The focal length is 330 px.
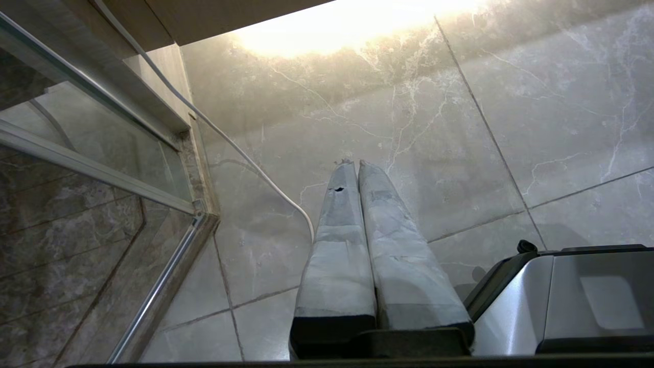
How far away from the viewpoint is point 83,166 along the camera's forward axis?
1.060ft

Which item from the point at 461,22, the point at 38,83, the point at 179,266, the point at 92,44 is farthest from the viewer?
the point at 461,22

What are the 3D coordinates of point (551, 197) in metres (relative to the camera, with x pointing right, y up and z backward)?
(0.425, -0.012, -0.608)

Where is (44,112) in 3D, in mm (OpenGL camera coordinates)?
(-263, 73, -306)

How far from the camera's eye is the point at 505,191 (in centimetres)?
61.3

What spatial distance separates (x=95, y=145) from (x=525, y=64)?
774mm

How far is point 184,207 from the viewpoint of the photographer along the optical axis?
1.744ft

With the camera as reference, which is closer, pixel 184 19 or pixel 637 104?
pixel 184 19

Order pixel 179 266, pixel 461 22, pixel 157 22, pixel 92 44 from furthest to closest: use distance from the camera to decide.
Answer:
pixel 461 22 → pixel 179 266 → pixel 157 22 → pixel 92 44

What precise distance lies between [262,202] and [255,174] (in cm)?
5.8

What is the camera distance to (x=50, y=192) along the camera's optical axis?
24.23 inches

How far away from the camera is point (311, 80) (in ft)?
2.236

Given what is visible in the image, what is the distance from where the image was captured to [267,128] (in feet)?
2.156

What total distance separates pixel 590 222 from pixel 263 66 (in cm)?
70.5

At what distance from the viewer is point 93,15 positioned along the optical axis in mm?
387

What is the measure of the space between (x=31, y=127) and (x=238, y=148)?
373mm

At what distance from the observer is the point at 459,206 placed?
60.9cm

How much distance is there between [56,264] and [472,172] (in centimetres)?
77.6

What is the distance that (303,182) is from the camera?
0.628m

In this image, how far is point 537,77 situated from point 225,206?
0.684 meters

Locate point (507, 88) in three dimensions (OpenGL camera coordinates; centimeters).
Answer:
(37.3, 21.0, -66.5)

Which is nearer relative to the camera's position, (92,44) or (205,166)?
(92,44)

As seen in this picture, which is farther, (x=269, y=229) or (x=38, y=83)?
(x=269, y=229)
